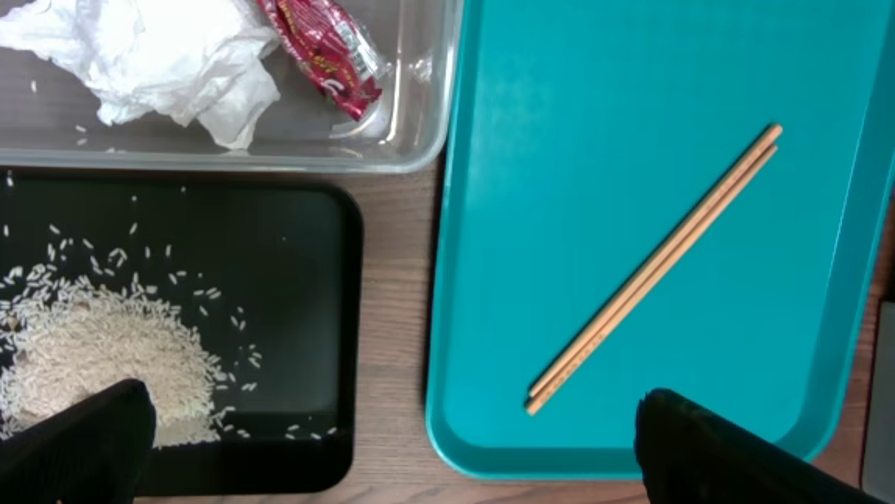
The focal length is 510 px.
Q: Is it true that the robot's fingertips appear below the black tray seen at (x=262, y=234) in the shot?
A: yep
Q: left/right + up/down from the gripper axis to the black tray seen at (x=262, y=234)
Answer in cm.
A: left 8.2cm, down 6.7cm
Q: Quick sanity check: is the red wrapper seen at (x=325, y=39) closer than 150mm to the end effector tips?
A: nope
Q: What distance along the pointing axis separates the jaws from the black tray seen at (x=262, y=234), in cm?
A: 20.7cm
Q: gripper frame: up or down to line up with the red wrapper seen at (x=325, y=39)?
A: up
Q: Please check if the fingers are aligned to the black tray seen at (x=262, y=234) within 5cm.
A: nope
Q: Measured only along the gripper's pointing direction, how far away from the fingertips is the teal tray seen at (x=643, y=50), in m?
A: 0.263m
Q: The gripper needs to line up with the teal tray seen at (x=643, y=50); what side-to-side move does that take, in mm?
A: right 154mm
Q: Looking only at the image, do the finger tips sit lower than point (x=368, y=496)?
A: nope
